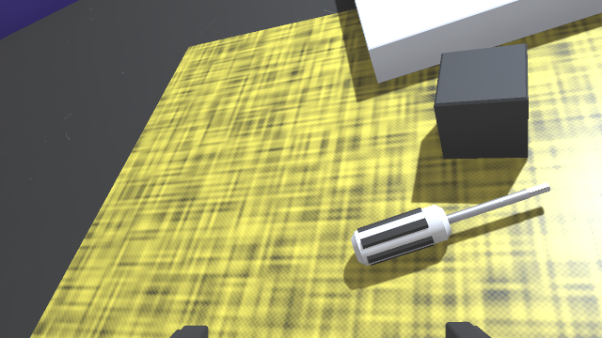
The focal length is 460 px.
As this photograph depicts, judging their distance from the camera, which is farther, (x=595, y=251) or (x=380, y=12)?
(x=380, y=12)

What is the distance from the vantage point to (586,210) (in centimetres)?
21.8

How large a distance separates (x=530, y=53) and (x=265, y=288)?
226 mm

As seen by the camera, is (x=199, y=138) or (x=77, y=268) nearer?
(x=77, y=268)

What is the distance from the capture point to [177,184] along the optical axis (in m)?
0.338

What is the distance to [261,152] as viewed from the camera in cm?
32.9

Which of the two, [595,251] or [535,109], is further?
[535,109]

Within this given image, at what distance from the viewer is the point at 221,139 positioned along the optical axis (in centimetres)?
35.5

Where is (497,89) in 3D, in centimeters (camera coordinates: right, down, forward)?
(9.8, -4.0, 22.8)

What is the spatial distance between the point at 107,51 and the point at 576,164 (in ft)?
1.665

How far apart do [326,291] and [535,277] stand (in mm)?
99

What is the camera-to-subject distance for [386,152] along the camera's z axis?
0.287m

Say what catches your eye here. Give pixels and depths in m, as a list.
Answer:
- screwdriver (421, 228): 0.222 m
- cube (483, 102): 0.227 m

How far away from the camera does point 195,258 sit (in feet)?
0.934

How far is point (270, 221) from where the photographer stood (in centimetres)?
28.3

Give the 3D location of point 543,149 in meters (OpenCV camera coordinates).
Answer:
(0.132, -0.010, 0.249)

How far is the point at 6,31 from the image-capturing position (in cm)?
72.7

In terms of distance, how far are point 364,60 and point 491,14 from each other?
97 mm
